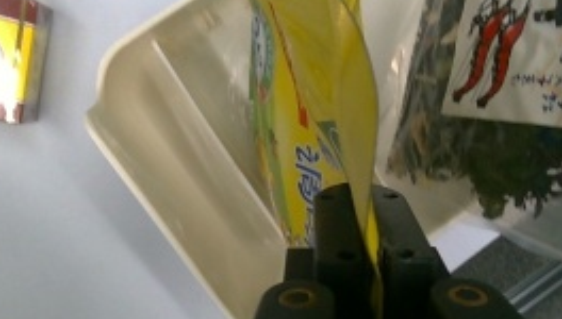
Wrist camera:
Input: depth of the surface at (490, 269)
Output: Around 107 cm.
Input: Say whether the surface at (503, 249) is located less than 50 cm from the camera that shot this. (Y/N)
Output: N.
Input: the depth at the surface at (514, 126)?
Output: Around 16 cm.
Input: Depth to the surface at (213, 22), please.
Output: Around 25 cm.
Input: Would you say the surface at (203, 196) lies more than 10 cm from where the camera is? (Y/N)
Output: Y.
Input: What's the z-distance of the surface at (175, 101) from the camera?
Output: Around 26 cm.
